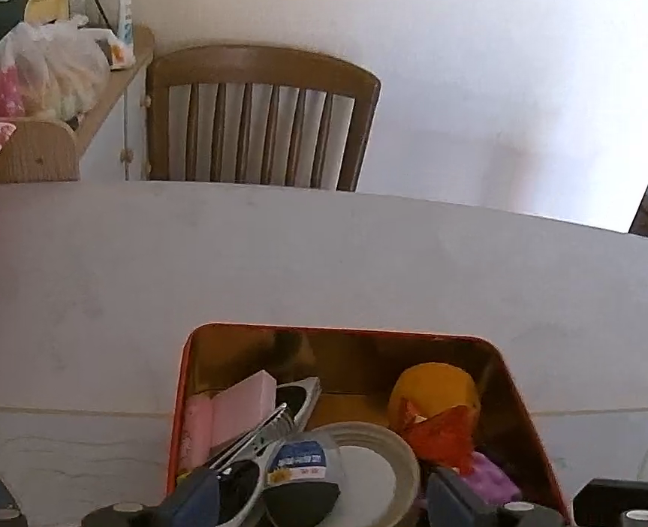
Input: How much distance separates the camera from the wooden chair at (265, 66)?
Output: 1070 millimeters
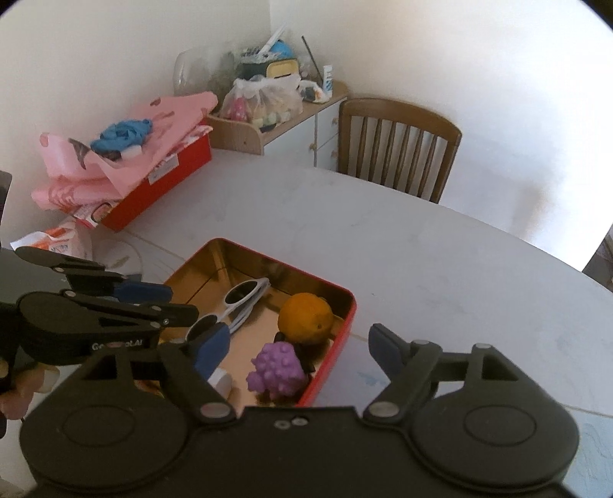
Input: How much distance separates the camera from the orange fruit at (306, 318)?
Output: 259 millimeters
